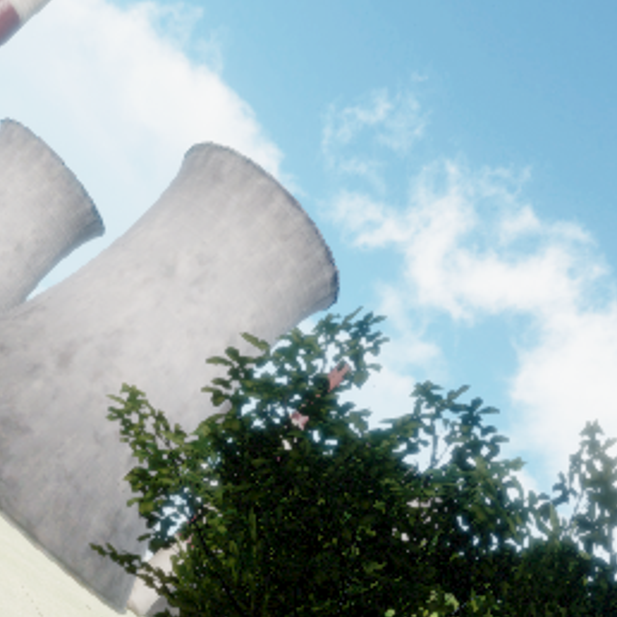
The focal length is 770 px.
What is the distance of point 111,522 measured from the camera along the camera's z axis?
232 feet

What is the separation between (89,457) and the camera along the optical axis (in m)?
70.0

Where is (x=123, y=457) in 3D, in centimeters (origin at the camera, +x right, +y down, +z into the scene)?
(-1845, 1493, 7288)

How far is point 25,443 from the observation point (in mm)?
66636

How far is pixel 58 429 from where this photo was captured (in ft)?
226

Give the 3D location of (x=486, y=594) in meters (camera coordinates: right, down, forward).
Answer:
(2.48, 4.04, 10.51)

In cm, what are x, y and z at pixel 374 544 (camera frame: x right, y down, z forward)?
(93, 342, 1074)

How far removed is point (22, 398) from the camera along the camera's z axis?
69.1 m

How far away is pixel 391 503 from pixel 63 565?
65.4 m

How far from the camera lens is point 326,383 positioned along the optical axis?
8.97 m

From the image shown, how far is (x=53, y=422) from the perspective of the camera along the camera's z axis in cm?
6911

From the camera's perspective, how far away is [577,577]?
692cm

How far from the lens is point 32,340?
243 feet
